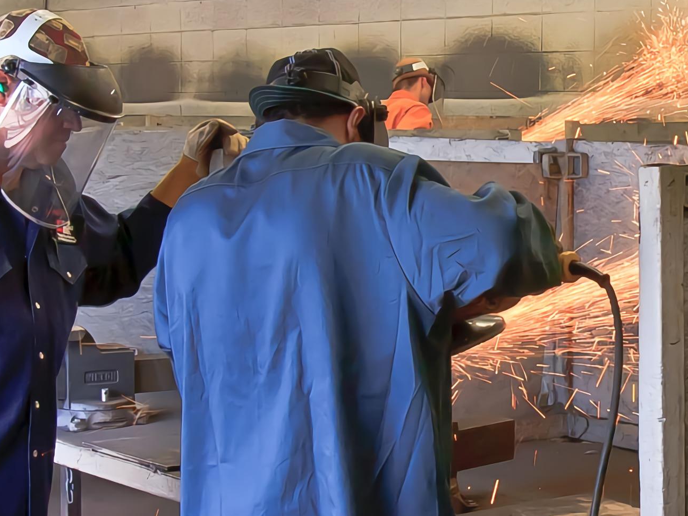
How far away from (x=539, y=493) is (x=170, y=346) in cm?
98

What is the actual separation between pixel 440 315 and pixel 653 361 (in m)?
0.26

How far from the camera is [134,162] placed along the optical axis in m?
3.48

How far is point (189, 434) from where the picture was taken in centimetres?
165

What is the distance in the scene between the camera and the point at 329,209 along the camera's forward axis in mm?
1545

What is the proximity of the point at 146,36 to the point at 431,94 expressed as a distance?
4814 mm

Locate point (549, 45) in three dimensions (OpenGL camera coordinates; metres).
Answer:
(1.25, 1.29, -7.45)

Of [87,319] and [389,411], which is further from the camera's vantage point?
[87,319]

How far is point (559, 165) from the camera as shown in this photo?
3448 millimetres

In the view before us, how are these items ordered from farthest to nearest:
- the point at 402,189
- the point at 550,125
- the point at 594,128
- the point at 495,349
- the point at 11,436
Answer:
the point at 550,125
the point at 594,128
the point at 495,349
the point at 11,436
the point at 402,189

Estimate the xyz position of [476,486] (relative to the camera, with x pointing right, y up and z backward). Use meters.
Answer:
(0.27, -0.47, -2.44)

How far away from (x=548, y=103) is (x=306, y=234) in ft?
20.0

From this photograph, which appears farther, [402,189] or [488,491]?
[488,491]

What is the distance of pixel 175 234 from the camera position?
1675 mm

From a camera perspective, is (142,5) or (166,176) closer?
(166,176)

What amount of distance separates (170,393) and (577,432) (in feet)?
4.10

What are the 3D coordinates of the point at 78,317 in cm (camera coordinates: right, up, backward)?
(-80, -18, -359)

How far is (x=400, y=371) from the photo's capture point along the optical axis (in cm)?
153

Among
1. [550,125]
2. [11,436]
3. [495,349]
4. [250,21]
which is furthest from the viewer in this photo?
[250,21]

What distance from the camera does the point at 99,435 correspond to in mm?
2578

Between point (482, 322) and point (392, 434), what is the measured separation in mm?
266

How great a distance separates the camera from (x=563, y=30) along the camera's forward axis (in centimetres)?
737

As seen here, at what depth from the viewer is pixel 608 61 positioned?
718 cm
